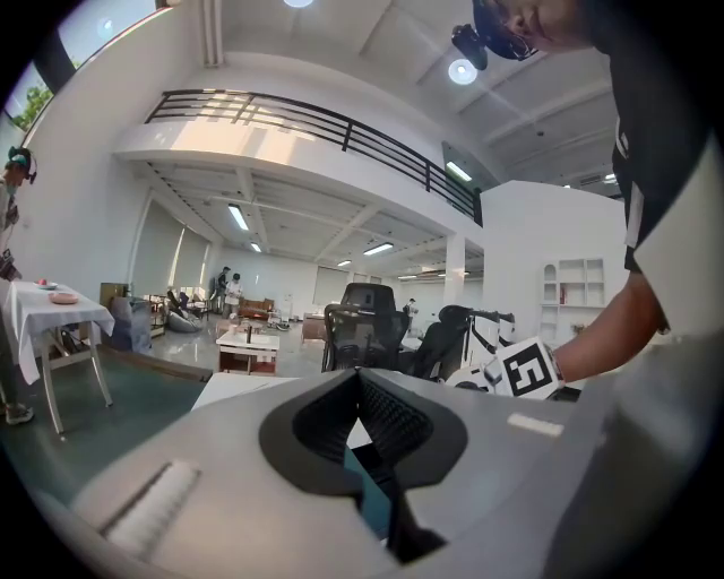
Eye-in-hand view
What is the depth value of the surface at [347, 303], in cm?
Depth: 106 cm.
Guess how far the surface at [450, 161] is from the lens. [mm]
3737 mm.
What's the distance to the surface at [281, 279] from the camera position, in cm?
Around 522 cm.
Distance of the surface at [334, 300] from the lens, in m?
That's 5.49 m.
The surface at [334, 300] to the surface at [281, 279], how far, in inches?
Roughly 73 in.
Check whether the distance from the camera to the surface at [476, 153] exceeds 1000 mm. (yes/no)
Yes
